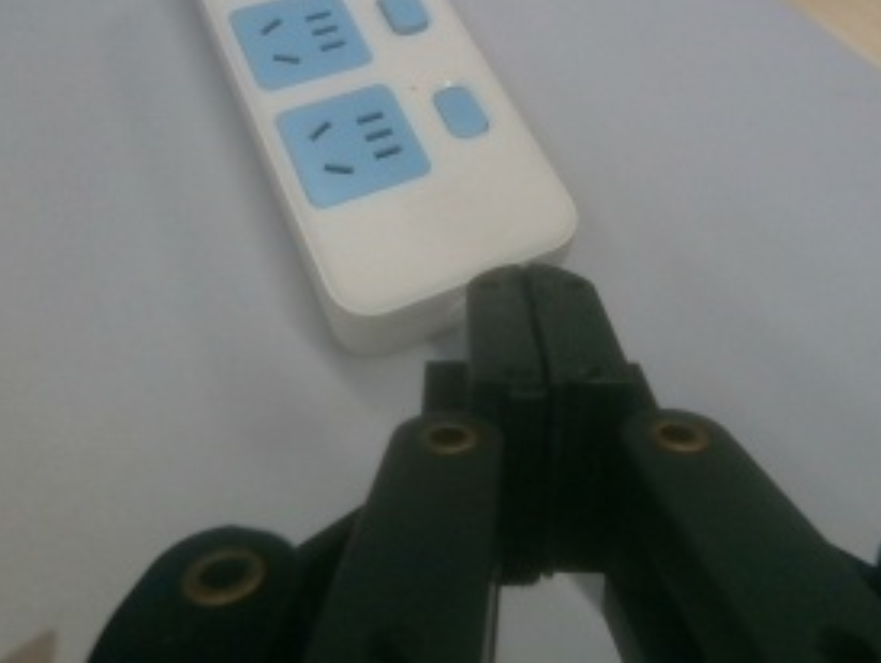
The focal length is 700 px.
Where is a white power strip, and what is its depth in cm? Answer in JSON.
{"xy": [422, 194], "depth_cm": 18.6}
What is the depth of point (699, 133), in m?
0.246
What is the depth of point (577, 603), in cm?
17.1
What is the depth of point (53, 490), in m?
0.172
